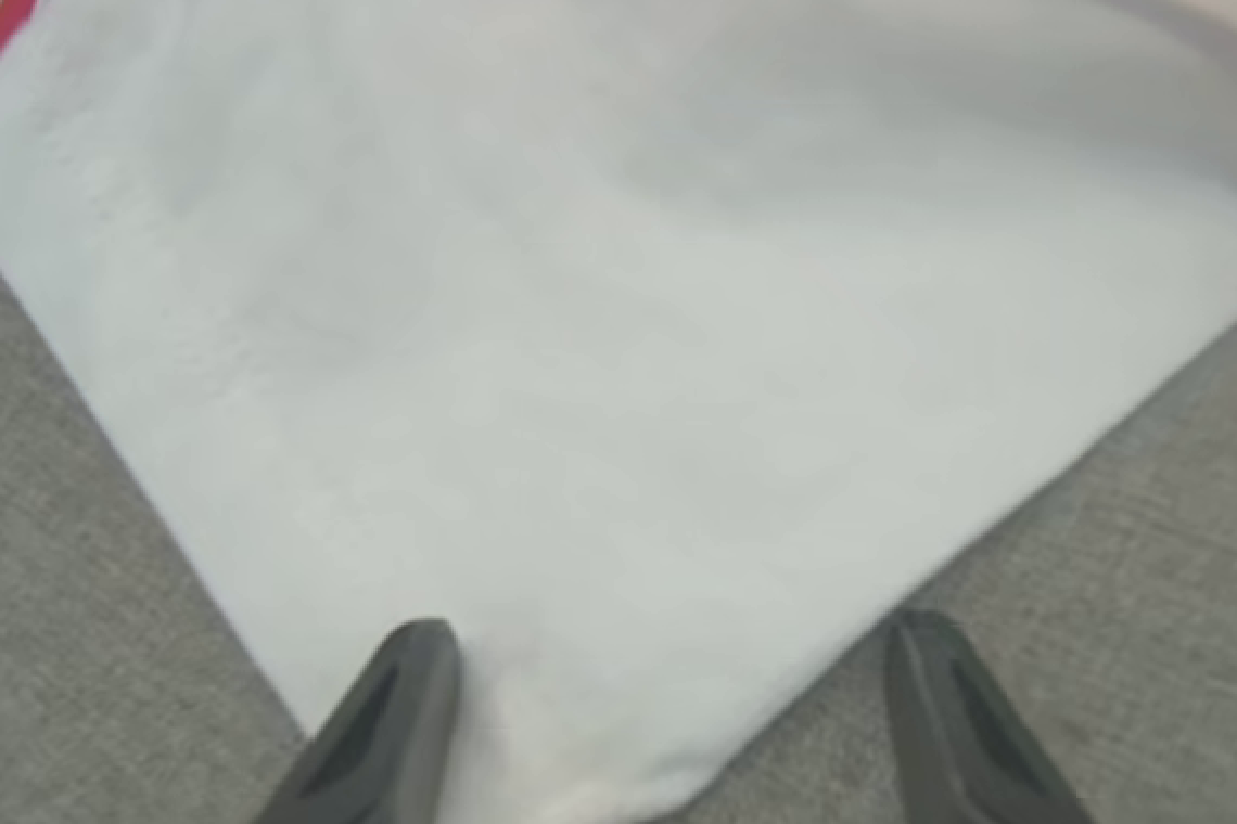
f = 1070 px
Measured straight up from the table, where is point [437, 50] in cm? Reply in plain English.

It's 1.7 cm up.

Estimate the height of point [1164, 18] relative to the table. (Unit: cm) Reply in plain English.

Its height is 1.6 cm.

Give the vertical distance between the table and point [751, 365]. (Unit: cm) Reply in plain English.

It's 0.0 cm up.

